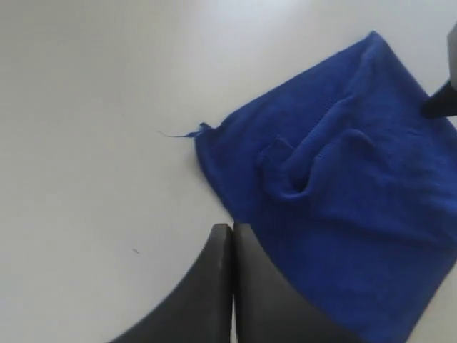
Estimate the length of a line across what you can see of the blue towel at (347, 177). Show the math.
Actual size ≈ 26.3 cm
Edge pixels: (276, 88), (436, 289)
Size in the image = √((436 - 276)² + (289 - 88)²) = 257 px
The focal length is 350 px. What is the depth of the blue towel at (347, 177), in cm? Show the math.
Depth = focal length · actual size / size in the image = 350 · 26.3 / 257 = 35.8 cm
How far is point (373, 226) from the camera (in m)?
0.361
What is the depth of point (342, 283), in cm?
32.3
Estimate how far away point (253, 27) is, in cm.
43.2
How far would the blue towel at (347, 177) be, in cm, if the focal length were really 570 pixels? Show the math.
Depth = focal length · actual size / size in the image = 570 · 26.3 / 257 = 58.3 cm
